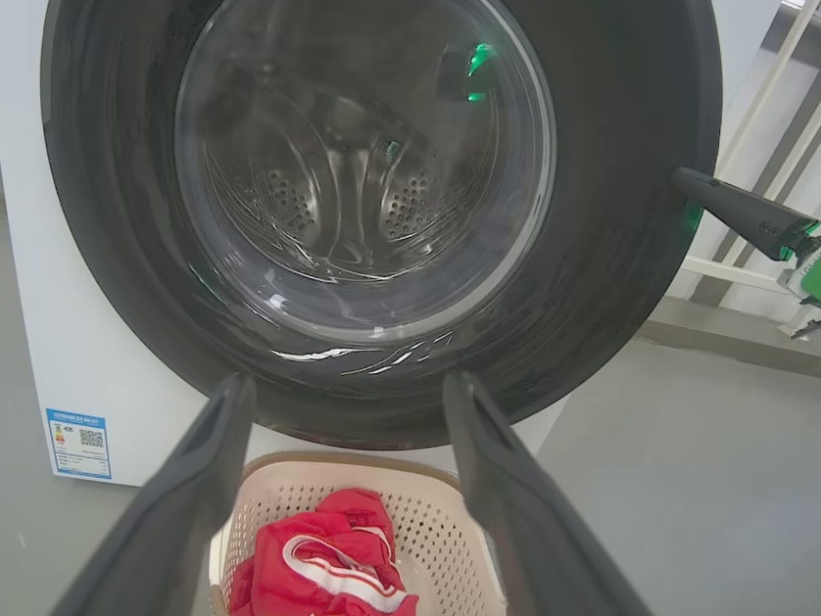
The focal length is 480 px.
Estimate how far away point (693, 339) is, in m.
1.464
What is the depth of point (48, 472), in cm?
64.7
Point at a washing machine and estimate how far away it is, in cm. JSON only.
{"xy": [341, 160], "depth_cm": 45.1}
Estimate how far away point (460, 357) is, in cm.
45.6
